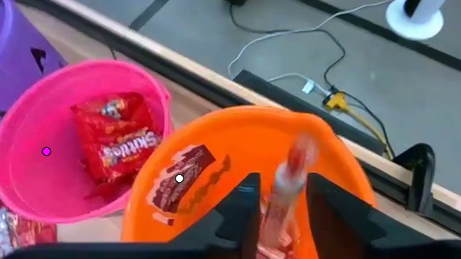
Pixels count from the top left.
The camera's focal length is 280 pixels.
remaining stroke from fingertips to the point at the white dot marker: 0.101 m
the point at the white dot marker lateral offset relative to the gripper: 0.079 m to the left
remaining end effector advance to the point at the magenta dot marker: 0.146 m
